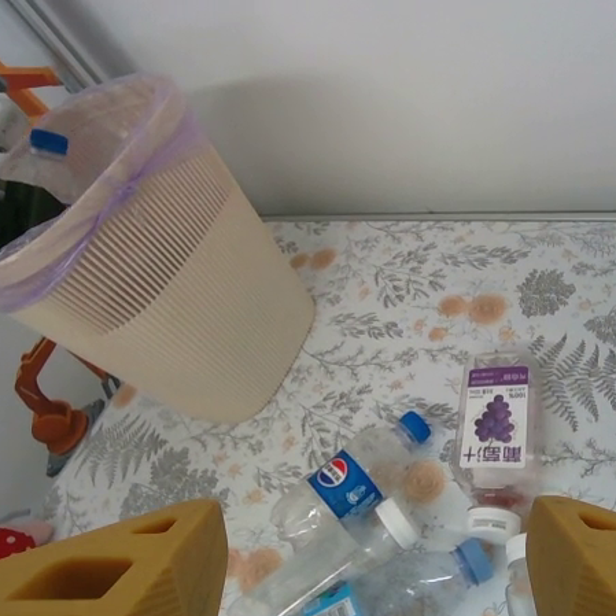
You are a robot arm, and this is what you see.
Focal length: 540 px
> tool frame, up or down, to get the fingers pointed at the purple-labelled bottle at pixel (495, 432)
down
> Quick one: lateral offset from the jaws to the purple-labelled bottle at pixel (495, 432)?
99 mm right
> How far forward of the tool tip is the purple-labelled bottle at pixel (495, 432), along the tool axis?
about 286 mm
